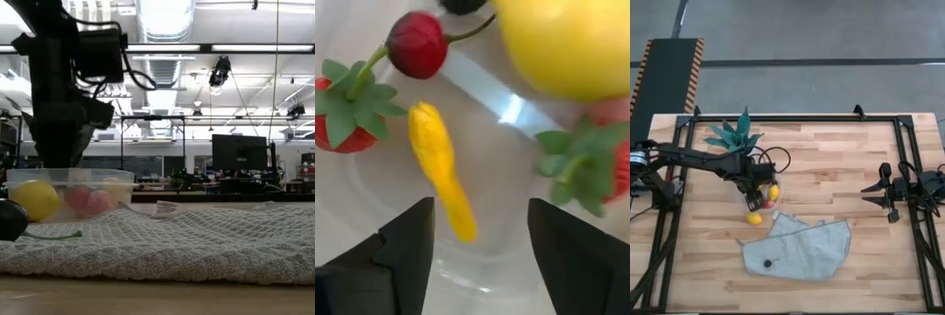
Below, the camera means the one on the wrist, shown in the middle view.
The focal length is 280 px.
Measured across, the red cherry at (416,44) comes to 0.021 m.
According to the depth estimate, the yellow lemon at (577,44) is 0.085 m from the camera.
